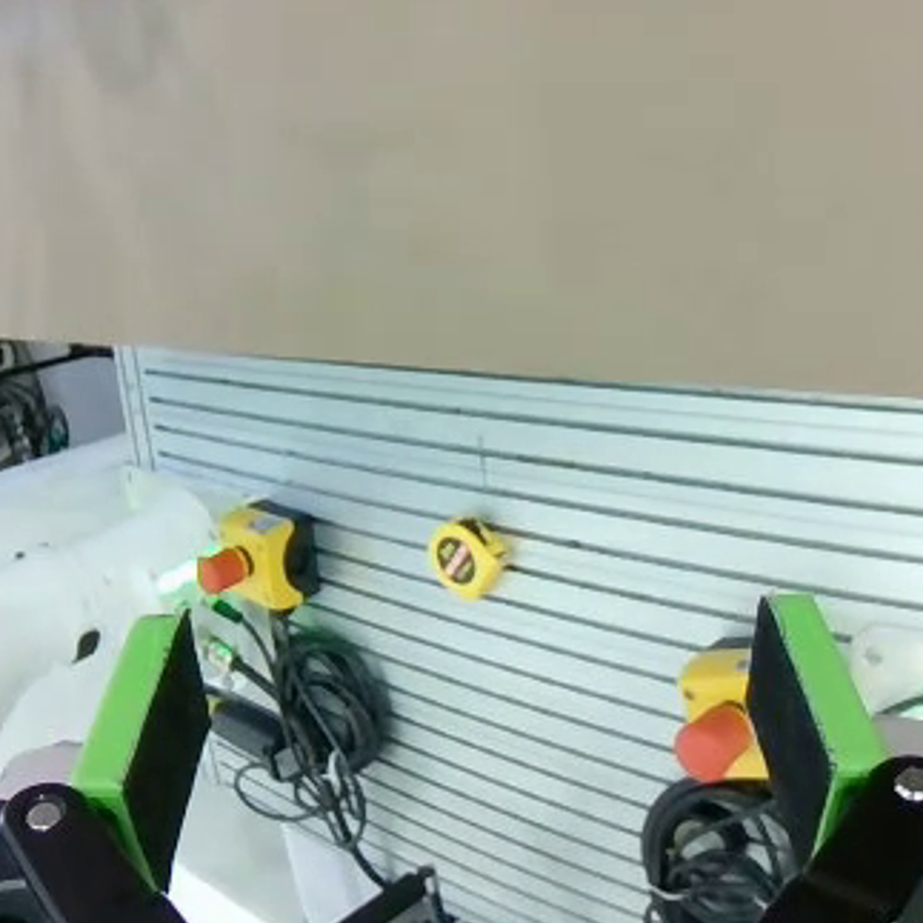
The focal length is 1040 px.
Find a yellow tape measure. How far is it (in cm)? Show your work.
Location: (464, 552)
Edge pixels: (438, 530), (491, 582)
Size in the image = sqrt((491 - 438)^2 + (582 - 530)^2) = 74 px
Real size ≈ 5.8 cm
Depth = focal length * real size / size in the image = 1040 * 5.8 / 74 = 81.5 cm
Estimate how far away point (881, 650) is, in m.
0.575
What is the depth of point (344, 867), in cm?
104.9
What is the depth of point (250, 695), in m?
1.035
